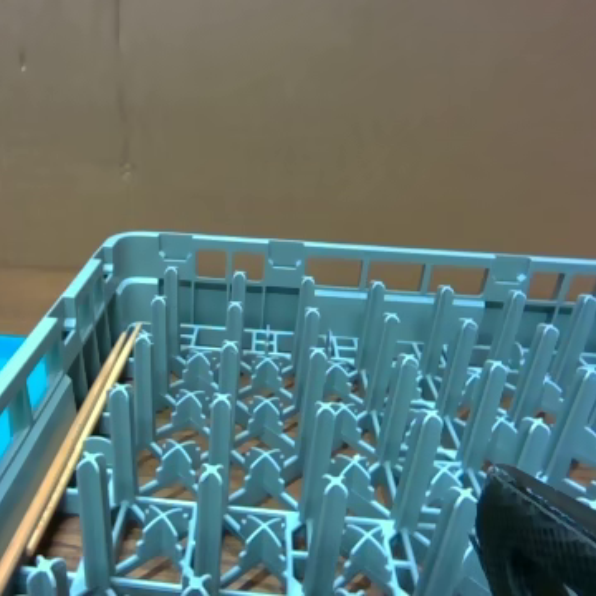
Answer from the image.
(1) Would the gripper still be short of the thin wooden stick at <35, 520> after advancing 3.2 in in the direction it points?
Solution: yes
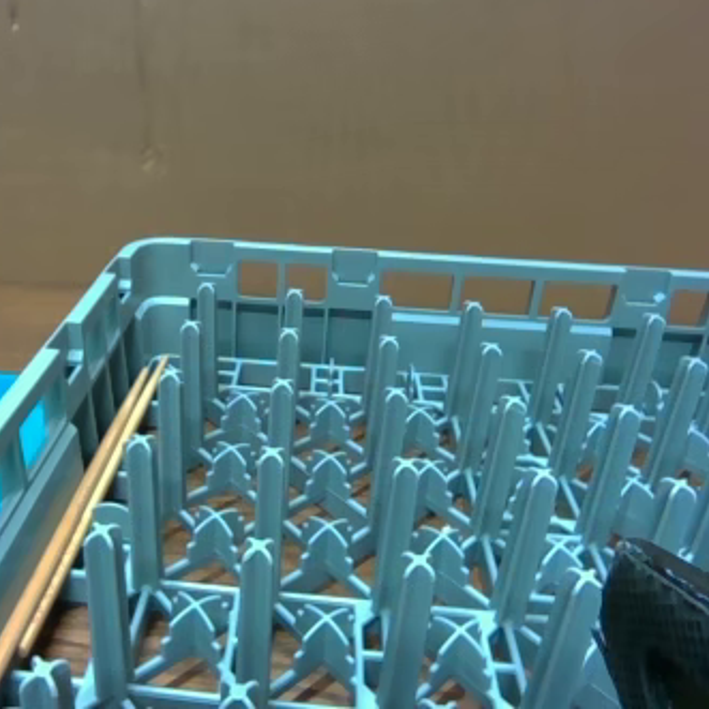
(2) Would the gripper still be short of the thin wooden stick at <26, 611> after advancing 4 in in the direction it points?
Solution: yes
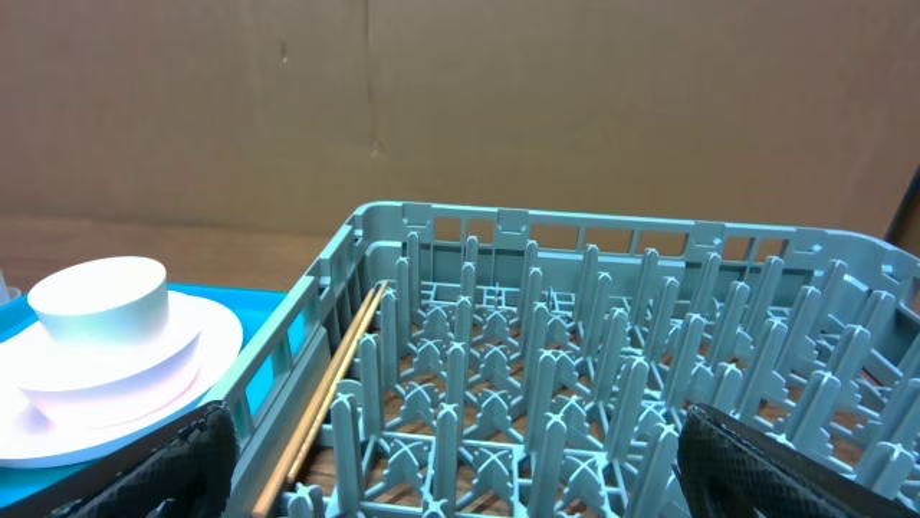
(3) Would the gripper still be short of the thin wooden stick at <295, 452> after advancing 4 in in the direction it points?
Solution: yes
